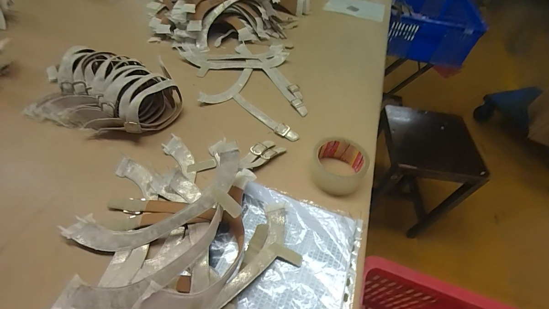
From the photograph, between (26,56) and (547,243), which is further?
(547,243)

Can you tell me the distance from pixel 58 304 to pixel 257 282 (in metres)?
0.21

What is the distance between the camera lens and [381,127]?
1112mm

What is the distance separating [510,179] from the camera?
4.882 feet

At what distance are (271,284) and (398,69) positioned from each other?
161.3 cm

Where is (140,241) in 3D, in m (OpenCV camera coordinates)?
(-0.180, 0.117, 0.352)

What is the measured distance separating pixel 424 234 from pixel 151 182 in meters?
1.20

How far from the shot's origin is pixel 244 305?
1.071 ft

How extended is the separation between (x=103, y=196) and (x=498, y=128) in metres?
2.04

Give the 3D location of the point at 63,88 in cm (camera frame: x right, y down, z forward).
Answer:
(-38.2, -11.9, 47.5)

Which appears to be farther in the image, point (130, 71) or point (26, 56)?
point (26, 56)

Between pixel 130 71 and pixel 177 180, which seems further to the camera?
pixel 130 71

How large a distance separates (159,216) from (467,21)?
1.32m

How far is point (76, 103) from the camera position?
18.54 inches

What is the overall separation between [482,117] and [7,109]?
219.4 centimetres

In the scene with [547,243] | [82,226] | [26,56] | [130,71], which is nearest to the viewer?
[82,226]

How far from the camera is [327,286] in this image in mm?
342

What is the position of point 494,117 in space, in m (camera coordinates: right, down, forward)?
(1.369, -0.228, 1.627)

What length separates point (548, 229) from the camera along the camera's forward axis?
128.3 cm

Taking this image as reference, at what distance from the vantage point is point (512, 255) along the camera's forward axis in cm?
115.6

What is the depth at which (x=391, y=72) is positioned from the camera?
161.7 centimetres

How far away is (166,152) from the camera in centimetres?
46.6

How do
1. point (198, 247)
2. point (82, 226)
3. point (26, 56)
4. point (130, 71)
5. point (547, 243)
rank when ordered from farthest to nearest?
point (547, 243)
point (26, 56)
point (130, 71)
point (82, 226)
point (198, 247)
